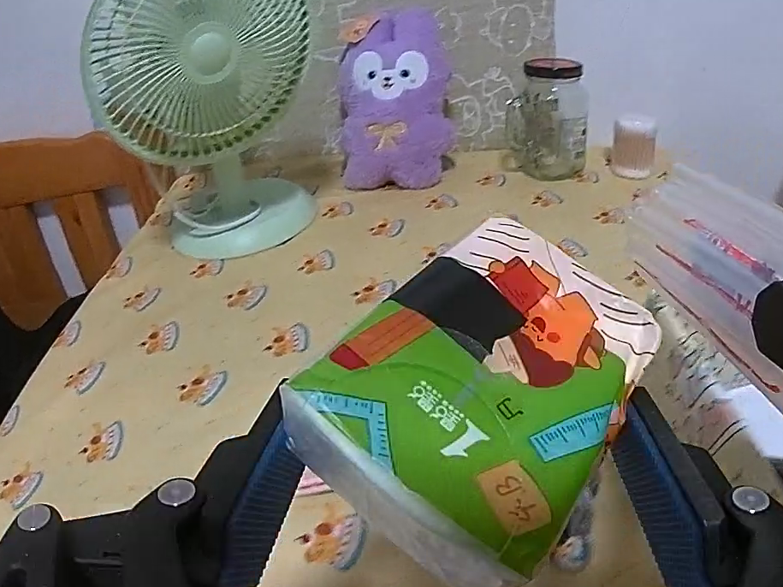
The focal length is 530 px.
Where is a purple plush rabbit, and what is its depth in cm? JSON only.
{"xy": [392, 103], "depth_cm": 59.2}
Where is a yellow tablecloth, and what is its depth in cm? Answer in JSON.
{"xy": [180, 339], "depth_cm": 39.0}
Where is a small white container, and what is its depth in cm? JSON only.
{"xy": [635, 146], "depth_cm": 62.8}
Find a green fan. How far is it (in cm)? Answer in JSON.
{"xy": [197, 82], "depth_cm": 37.9}
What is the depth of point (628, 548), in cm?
23.1
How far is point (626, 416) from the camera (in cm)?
10.3
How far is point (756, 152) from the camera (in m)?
0.78
